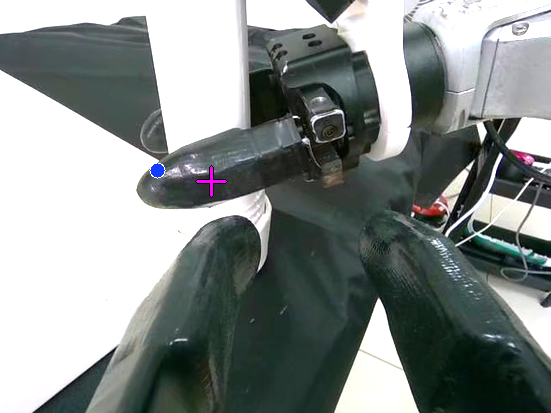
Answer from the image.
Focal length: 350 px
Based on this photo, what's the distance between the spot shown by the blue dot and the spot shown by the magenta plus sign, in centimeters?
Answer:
2.3 cm
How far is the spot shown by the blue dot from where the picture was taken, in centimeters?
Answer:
13.2 cm
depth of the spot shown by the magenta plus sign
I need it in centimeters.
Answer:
12.7 cm
